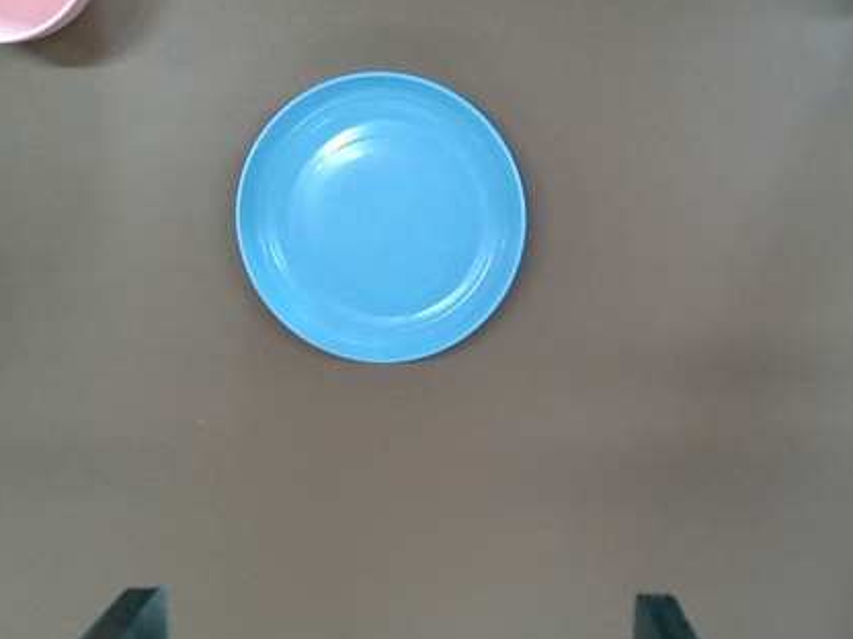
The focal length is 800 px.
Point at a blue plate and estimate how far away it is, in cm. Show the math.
Position in the image: (380, 197)
Opposite edges: (236, 217), (525, 217)
Size in the image = 525 - 236 = 289 px
Physical size ≈ 20.0 cm
Depth = focal length × physical size / size in the image = 800 × 20.0 / 289 = 55.4 cm
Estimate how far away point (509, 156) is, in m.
0.540
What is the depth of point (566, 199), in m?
0.568
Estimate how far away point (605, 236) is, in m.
0.573
